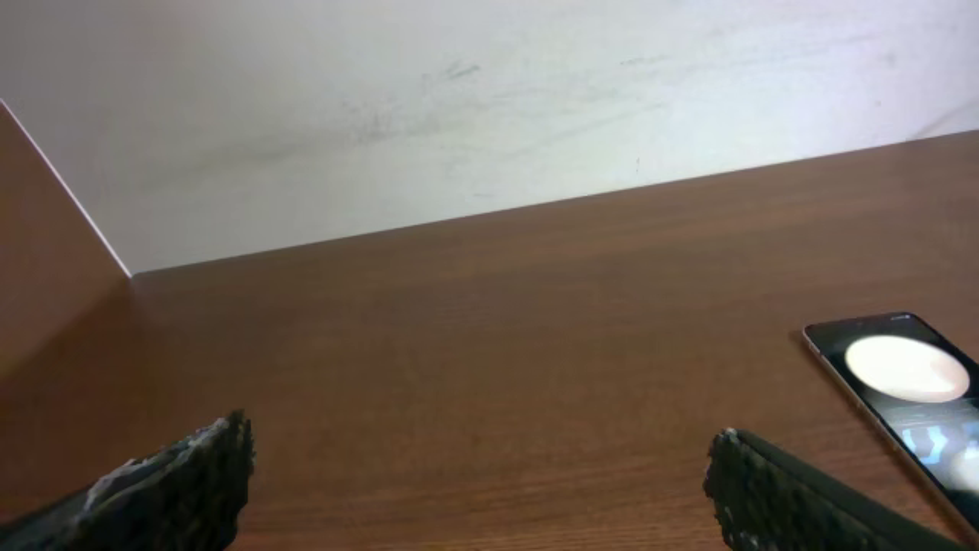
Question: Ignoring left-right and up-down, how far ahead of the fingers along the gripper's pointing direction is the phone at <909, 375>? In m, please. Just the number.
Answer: 0.164

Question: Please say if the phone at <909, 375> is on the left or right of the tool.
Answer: right

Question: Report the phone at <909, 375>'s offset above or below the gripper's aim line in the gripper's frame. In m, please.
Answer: 0.108 down

